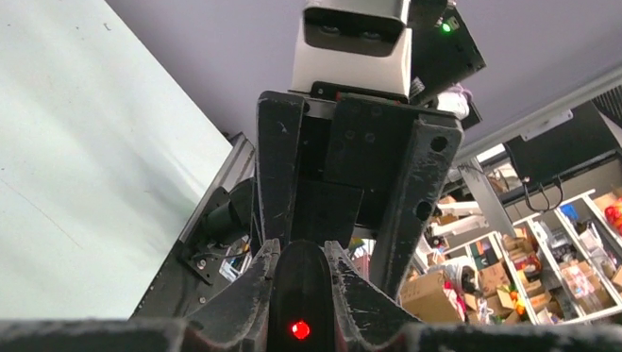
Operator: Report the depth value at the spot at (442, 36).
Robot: About 24.4 centimeters.
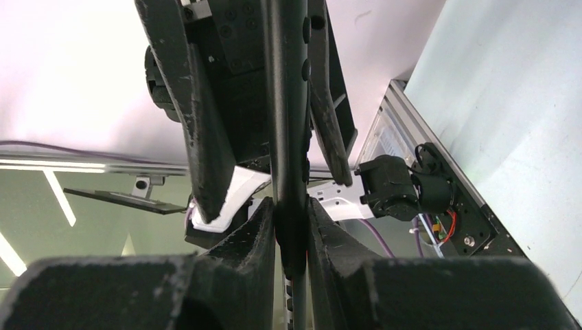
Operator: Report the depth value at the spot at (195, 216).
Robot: About 43.4 centimeters.
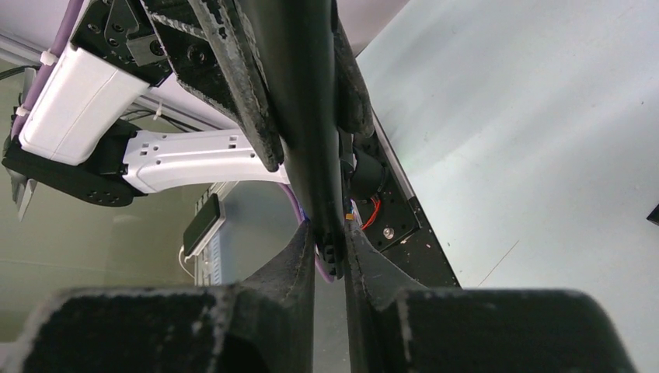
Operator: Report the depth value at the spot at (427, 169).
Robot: About 41.8 centimeters.
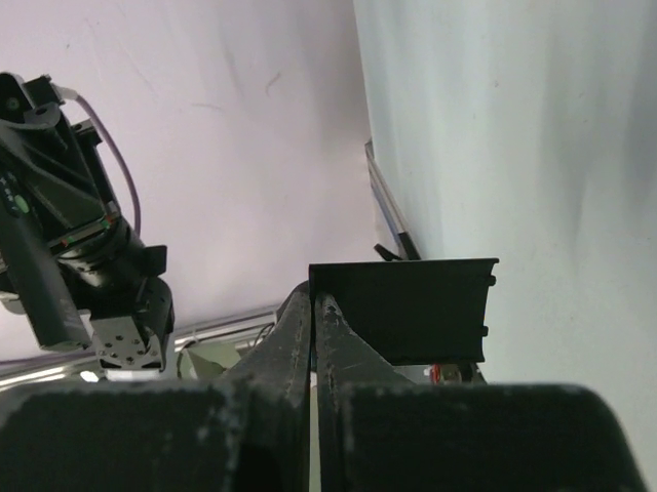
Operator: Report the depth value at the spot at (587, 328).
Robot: About 16.8 centimeters.
